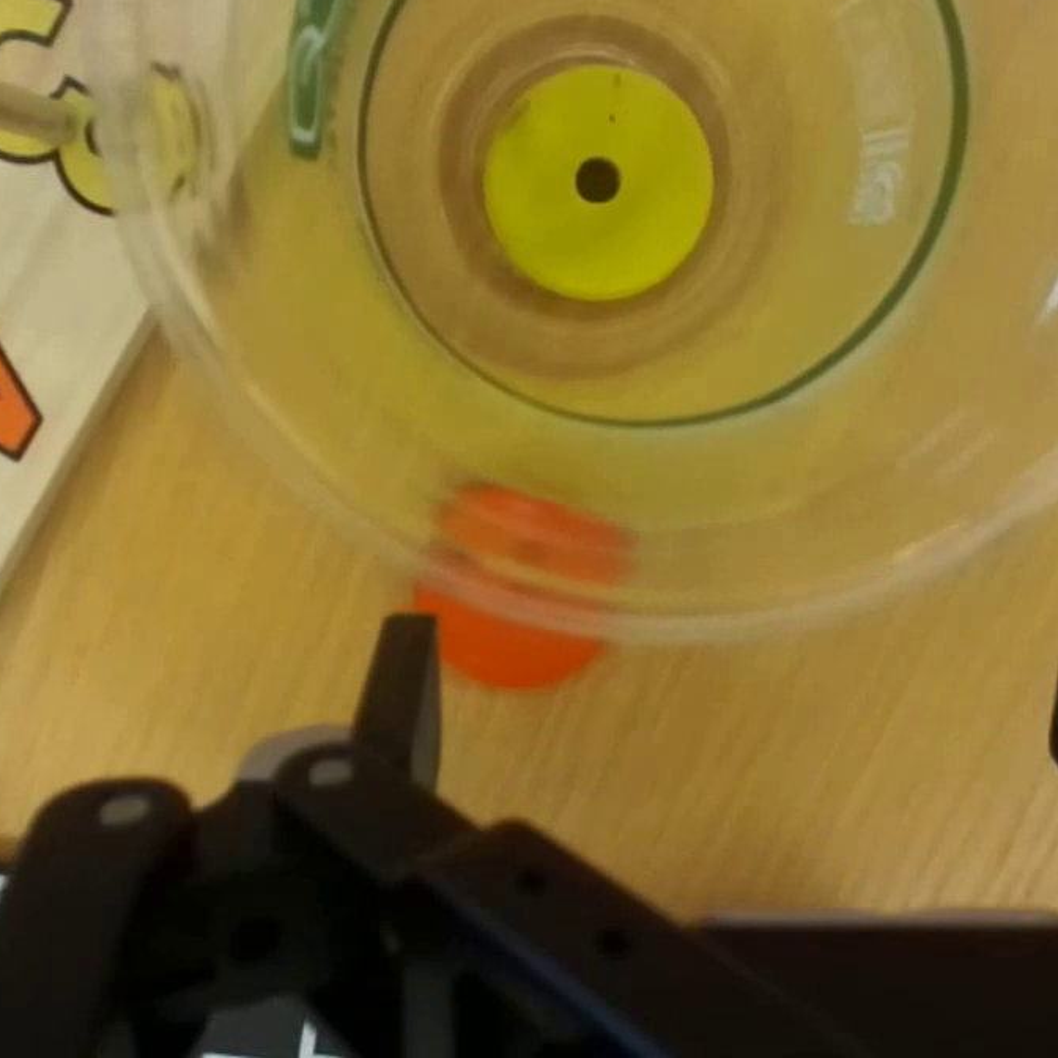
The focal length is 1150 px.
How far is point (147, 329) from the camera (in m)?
0.192
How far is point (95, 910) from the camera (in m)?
0.094
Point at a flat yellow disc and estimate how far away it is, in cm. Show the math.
Position in the image: (599, 240)
Endpoints: (598, 62), (598, 301)
Apparent size = 301 - 62 = 239 px
Real size ≈ 3.7 cm
Depth = focal length * real size / apparent size = 1150 * 3.7 / 239 = 17.8 cm
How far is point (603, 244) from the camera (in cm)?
18.8
